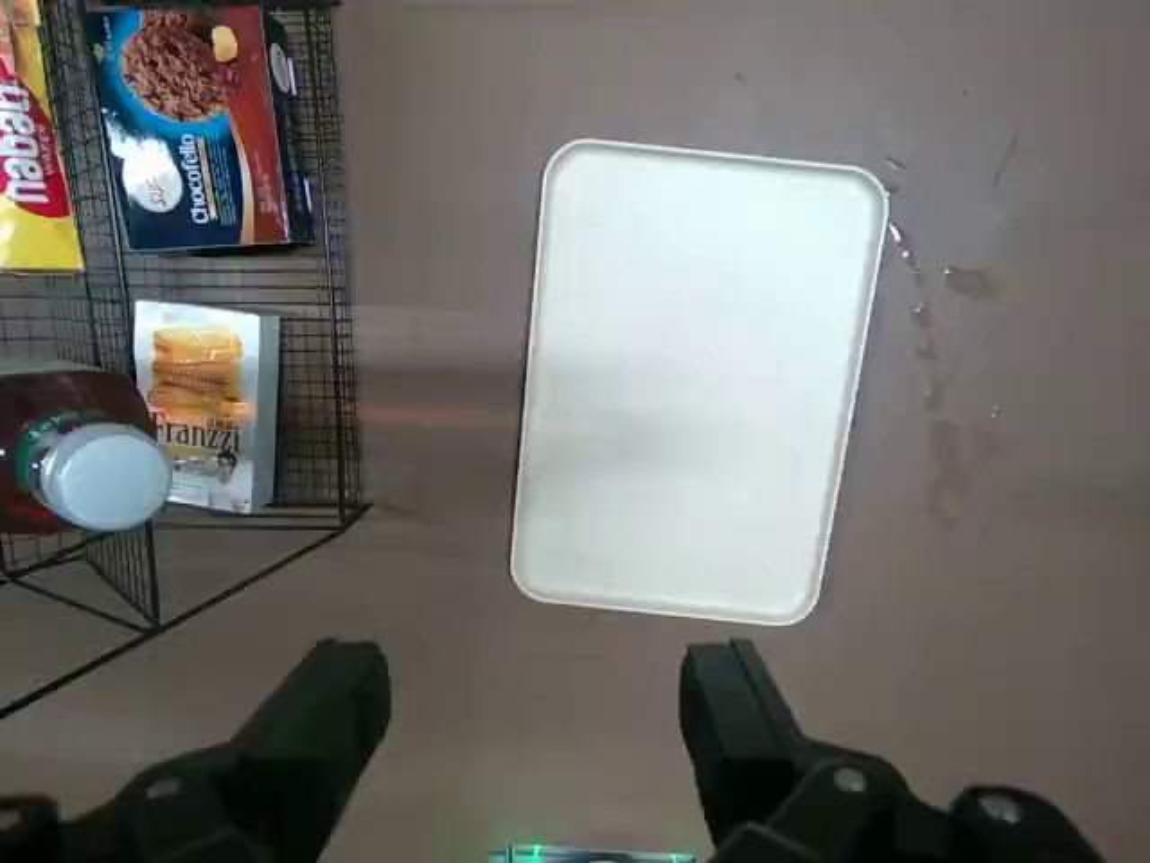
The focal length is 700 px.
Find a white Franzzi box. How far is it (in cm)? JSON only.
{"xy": [202, 407], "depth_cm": 53.2}
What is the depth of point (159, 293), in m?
0.561
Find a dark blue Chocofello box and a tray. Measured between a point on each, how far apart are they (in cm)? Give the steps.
Dark blue Chocofello box: pixel (194, 128), depth ≈ 47.7 cm
Tray: pixel (690, 380), depth ≈ 56.7 cm
Difference across the image ≈ 39.4 cm
Depth difference = 56.7 − 47.7 = 9.0 cm
Distance = √(difference across the image² + depth difference²) = √(39.4² + 9.0²) = 40.4 cm
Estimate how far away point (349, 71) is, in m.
0.527
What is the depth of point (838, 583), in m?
0.599
